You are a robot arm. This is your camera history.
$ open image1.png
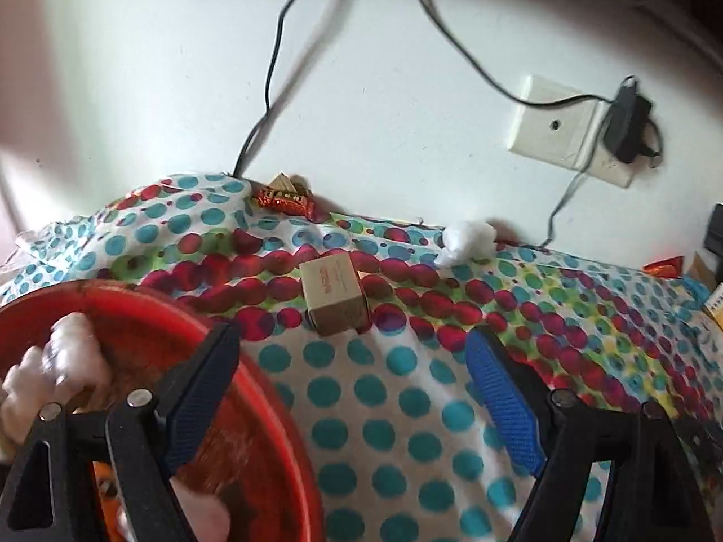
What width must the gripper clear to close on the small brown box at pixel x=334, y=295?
0.042 m
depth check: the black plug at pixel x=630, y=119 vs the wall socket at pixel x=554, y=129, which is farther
The wall socket
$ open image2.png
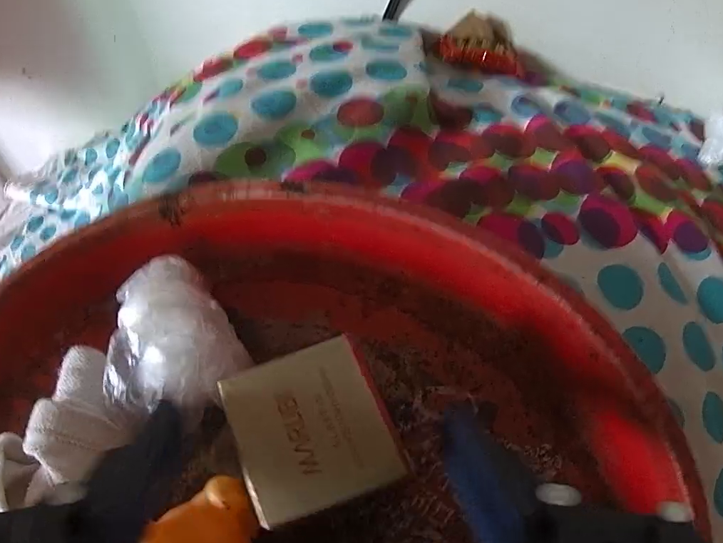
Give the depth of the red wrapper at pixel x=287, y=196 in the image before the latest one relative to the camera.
0.387 m
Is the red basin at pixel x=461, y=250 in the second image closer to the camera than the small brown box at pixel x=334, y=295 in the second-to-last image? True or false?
True
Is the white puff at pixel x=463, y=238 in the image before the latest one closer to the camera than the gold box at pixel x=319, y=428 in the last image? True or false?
False
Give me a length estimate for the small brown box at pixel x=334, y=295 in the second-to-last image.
0.063 m
